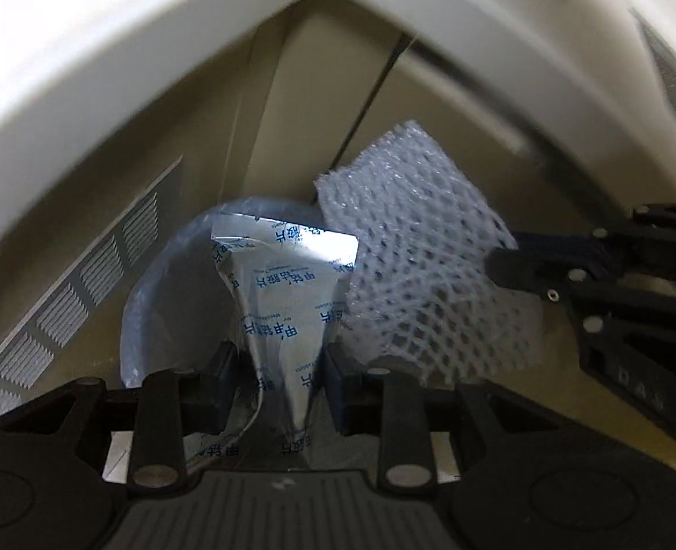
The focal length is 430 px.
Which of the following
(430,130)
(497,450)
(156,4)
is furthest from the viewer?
(430,130)

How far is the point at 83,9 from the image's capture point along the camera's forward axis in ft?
0.286

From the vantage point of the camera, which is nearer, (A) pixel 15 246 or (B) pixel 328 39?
(A) pixel 15 246

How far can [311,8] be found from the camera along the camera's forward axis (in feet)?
0.736

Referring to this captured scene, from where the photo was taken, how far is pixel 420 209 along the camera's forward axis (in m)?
0.182

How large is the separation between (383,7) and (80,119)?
153 millimetres

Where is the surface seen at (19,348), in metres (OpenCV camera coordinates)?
(-0.162, 0.041, 0.178)

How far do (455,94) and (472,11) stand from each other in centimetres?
6.4

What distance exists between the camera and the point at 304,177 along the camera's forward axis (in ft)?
1.149

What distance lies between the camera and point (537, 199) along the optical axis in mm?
251

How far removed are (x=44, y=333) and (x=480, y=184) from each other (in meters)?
0.278

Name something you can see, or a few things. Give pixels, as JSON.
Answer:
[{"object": "clear liner", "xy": [155, 298]}]

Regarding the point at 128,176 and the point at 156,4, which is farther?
the point at 128,176

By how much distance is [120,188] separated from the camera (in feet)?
0.620

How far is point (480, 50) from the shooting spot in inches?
6.95

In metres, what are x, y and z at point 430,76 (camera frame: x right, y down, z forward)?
(0.055, -0.111, 0.225)

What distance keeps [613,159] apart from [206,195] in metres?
0.270

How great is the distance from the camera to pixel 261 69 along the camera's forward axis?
253 millimetres
